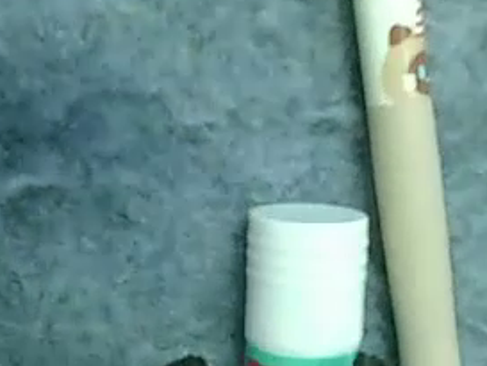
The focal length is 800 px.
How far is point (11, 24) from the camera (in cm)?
13.8
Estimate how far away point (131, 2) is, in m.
0.137
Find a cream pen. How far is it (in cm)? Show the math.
Location: (405, 159)
Edge pixels: (368, 115), (432, 108)
Apparent size = √((432 − 368)² + (115 − 108)²) = 64 px
Actual size ≈ 1.0 cm
Depth = focal length × actual size ÷ apparent size = 800 × 1.0 ÷ 64 = 12.5 cm
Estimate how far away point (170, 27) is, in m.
0.138
